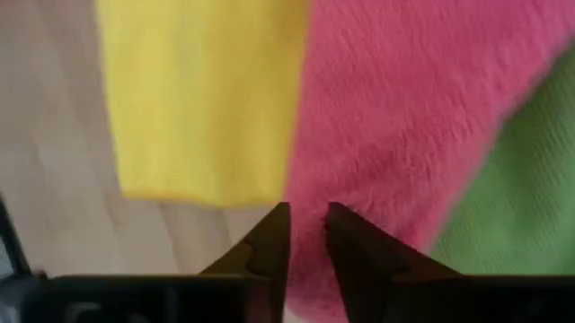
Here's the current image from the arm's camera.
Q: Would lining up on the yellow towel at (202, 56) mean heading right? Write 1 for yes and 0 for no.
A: 0
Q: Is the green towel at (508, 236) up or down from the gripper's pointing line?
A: Down.
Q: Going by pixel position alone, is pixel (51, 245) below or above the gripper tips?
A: Below.
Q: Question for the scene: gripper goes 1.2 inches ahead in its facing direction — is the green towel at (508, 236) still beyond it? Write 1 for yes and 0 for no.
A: 0
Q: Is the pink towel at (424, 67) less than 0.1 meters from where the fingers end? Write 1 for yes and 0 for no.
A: 1
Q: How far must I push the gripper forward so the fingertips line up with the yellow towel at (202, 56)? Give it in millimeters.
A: 73 millimeters.
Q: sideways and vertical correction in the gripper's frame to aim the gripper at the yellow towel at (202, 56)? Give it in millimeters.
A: Left 55 millimeters; up 55 millimeters.
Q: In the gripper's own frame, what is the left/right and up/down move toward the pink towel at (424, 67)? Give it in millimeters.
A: Right 39 millimeters; up 52 millimeters.
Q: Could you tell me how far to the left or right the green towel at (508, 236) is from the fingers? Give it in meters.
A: Right 0.094 meters.
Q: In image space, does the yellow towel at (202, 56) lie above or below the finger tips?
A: Above.
